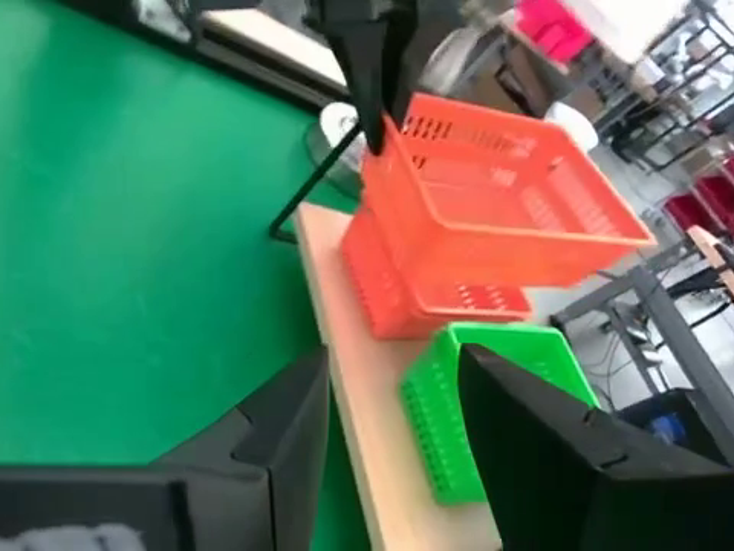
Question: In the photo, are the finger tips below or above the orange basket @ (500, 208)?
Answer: The finger tips appear below the orange basket @ (500, 208) in the photo.

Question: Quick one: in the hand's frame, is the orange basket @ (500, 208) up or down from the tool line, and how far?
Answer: Move 3.4 cm down.

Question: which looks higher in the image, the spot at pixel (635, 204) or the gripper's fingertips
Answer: The spot at pixel (635, 204) is higher in the image.

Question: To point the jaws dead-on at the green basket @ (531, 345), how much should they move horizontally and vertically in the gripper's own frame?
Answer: Move the gripper 13.6 cm to the right and 12.8 cm down.

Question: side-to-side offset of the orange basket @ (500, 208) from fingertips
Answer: 12.0 cm to the right or so.

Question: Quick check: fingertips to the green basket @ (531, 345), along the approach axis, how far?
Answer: 24.8 cm.

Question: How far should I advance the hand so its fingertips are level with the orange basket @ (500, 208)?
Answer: Looks like 30.9 cm.

